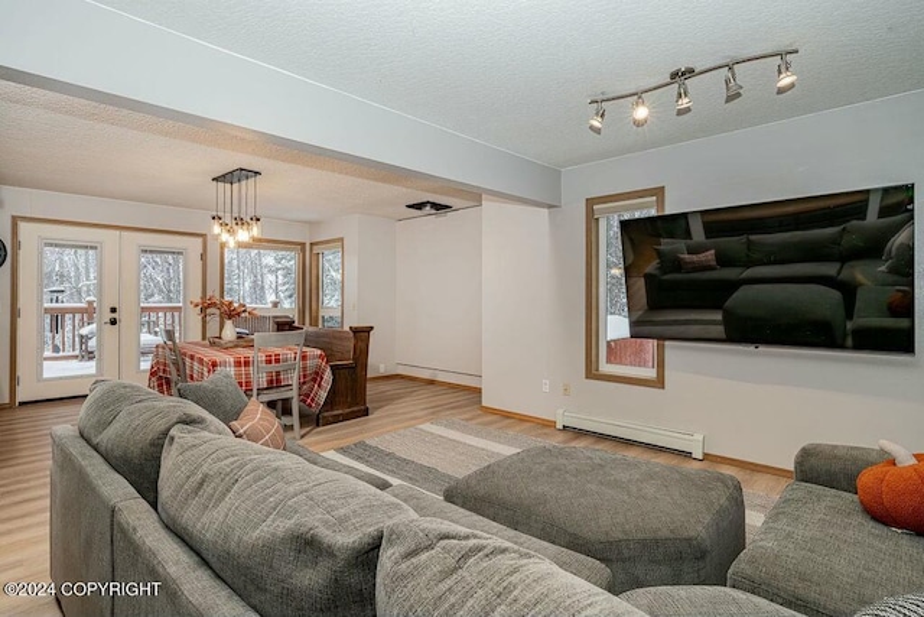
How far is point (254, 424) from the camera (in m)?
1.754
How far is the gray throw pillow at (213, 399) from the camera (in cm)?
210.5
